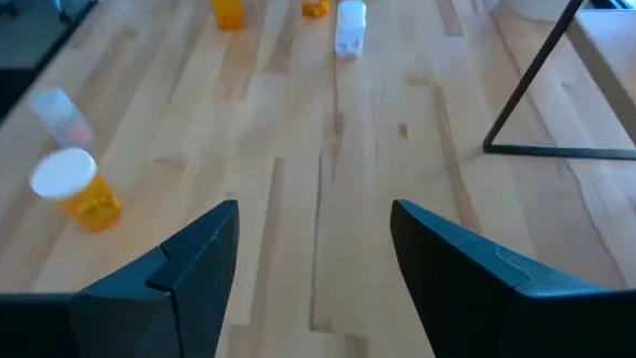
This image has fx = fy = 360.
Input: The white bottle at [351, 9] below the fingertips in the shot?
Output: no
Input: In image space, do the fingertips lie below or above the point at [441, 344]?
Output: above
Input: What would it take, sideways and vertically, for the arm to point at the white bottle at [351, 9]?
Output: 5.6 centimetres to the right, then 7.5 centimetres up
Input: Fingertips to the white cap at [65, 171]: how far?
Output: 24.5 centimetres
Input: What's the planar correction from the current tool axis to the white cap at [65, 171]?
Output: 18.4 centimetres to the left, then 4.6 centimetres down
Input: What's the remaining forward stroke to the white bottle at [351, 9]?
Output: 33.6 centimetres
